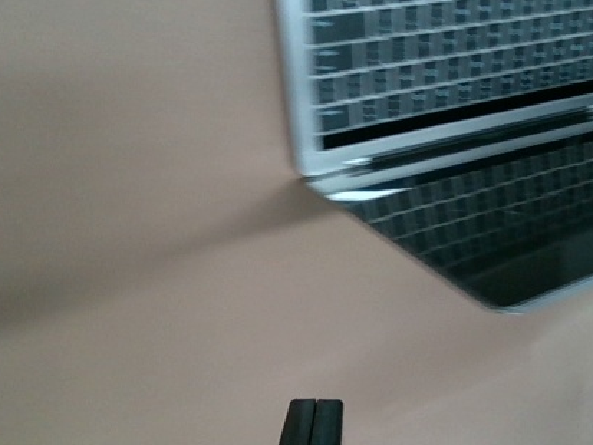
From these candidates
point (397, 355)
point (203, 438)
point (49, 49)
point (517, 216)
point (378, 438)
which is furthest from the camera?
point (378, 438)

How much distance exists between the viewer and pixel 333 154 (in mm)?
371

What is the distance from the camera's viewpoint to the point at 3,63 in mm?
292

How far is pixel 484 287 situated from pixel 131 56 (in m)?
0.223

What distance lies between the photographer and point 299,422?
14.5cm

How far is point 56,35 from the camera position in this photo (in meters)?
0.294

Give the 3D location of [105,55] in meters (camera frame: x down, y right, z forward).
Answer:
(-0.089, -0.101, 0.306)

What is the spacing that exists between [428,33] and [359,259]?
16.9 cm

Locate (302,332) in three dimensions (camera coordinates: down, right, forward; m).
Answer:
(0.085, 0.005, 0.430)

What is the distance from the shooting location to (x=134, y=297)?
0.369 metres

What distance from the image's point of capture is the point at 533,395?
583 millimetres

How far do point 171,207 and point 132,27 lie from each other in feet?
0.349

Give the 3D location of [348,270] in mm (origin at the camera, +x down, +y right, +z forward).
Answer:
(37, 40, 422)

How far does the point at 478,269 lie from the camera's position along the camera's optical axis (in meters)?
0.217

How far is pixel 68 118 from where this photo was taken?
0.312 metres

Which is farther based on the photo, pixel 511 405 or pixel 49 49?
pixel 511 405

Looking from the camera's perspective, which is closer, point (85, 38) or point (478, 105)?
point (85, 38)

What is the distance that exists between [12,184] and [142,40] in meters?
0.105

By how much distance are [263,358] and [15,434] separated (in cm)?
16.8

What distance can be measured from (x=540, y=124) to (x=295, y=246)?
0.217 meters

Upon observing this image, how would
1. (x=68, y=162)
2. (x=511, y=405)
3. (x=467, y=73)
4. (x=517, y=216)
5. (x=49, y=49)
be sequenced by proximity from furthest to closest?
(x=511, y=405), (x=467, y=73), (x=68, y=162), (x=49, y=49), (x=517, y=216)

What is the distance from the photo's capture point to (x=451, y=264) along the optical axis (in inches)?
8.85
